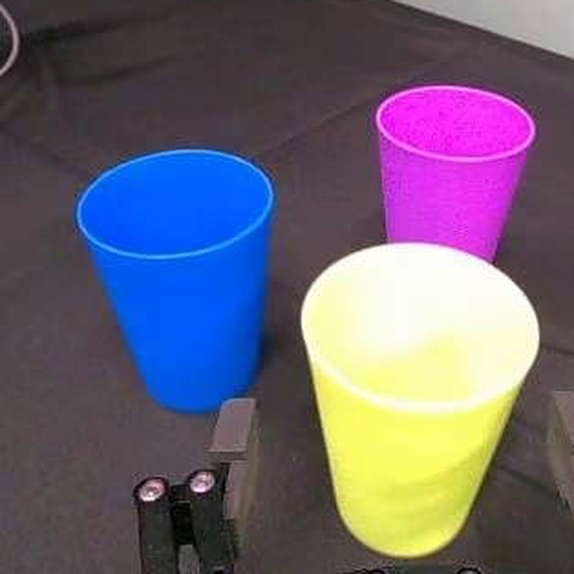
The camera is 22.0 centimeters above the table.
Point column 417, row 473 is 5.6 centimeters above the table.
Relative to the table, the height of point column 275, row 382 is 0.0 centimeters.
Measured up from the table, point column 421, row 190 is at 6.4 centimeters.
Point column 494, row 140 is 6.2 centimeters above the table.
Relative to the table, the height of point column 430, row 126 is 6.1 centimeters.
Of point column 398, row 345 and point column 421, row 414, point column 421, row 414 is higher.
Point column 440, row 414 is 8.4 centimeters above the table.
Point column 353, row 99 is 0.0 centimeters above the table.
